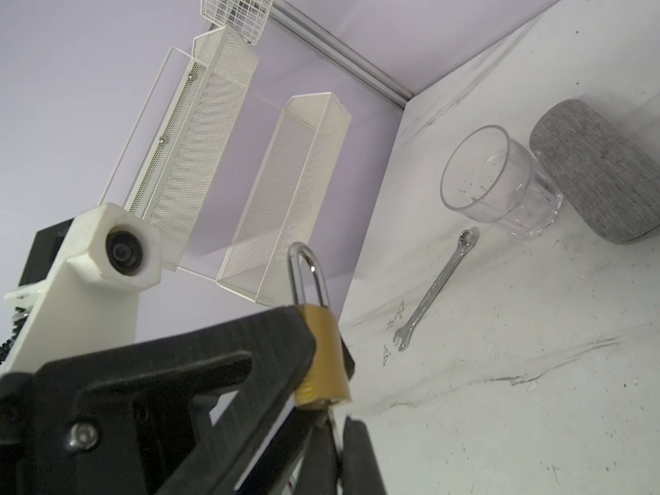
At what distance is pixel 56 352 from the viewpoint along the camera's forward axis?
13.4 centimetres

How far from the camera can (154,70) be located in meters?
0.585

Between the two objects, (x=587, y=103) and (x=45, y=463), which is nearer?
(x=45, y=463)

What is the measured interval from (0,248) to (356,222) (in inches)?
22.35

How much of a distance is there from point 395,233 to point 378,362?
0.651 ft

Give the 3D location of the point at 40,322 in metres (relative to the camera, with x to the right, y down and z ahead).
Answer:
(-0.104, 0.025, 0.131)

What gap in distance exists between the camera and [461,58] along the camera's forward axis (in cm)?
63.0

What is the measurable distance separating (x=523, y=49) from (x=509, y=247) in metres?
0.274

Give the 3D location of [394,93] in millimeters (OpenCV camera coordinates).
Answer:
(141, -314, 759)

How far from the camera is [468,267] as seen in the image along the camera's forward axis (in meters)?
0.424

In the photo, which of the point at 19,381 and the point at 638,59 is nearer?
the point at 19,381

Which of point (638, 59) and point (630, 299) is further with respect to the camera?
point (638, 59)

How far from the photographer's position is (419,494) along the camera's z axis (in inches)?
14.73

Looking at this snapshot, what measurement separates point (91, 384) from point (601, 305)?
33.5cm

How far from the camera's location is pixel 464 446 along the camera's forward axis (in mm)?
346

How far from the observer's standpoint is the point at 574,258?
1.022 feet

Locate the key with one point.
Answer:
[331, 417]

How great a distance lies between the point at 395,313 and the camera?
0.518 metres
